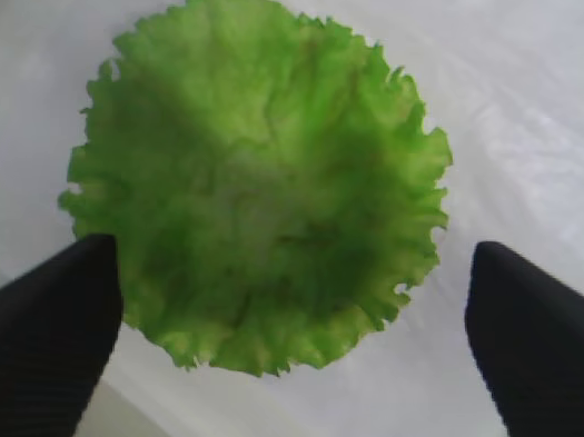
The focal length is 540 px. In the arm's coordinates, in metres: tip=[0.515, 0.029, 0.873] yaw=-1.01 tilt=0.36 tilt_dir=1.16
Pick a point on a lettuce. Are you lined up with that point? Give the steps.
Lettuce: at (258, 165)
Where the gripper would land: (327, 228)
Gap right in the image ≈ -0.022 m
Gap up in the image ≈ 0.018 m
Image right, in the arm's axes = (cos(yaw), sin(yaw)) = (cos(-1.01), sin(-1.01)) = (0.532, -0.847)
Image up, in the arm's axes = (-sin(yaw), cos(yaw)) = (0.847, 0.532)
Move = gap right × image right + gap up × image up = -0.022 × (0.532, -0.847) + 0.018 × (0.847, 0.532) = (0.004, 0.028) m
Goal = tip + move = (0.515, 0.029) + (0.004, 0.028) = (0.519, 0.057) m
Length of the move = √(0.004² + 0.028²) = 0.028 m
Lined up (within 0.02 m)? 0.028 ≥ 0.02, so no
